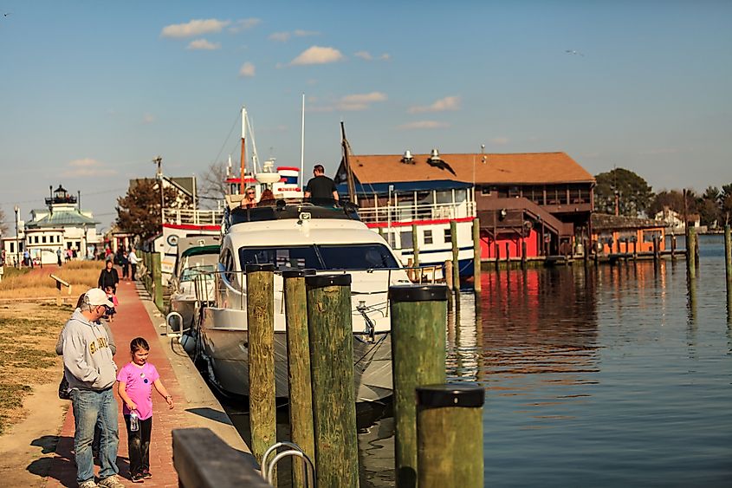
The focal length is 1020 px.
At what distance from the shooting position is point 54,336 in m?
24.4

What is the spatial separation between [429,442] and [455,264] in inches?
1428

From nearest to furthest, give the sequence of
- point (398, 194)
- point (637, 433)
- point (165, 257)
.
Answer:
point (637, 433), point (165, 257), point (398, 194)

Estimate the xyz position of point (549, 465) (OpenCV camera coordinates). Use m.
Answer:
(2.41, 2.90, 13.36)

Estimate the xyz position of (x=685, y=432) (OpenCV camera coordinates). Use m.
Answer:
(4.68, 2.76, 14.88)

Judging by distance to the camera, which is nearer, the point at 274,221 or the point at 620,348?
the point at 274,221

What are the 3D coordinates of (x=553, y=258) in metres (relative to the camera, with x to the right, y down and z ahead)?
(13.43, 1.06, 72.94)

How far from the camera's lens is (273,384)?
12.7 meters

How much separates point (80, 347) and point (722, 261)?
75094 millimetres

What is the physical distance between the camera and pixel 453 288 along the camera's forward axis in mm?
41344

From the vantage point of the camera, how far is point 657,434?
14.8m

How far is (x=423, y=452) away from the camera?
530cm

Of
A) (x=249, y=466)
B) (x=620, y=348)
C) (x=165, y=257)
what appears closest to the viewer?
(x=249, y=466)

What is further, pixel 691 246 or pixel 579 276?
pixel 579 276

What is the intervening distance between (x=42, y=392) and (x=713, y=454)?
9898 mm

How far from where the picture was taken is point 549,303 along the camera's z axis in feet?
131

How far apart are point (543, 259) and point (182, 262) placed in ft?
154

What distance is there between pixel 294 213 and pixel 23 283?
30.7 metres

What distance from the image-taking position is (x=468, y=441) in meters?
5.22

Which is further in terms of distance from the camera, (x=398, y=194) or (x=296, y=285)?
(x=398, y=194)

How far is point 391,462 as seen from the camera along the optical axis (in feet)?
45.7

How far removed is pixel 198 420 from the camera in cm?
1281

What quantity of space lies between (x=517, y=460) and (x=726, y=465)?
8.71 feet
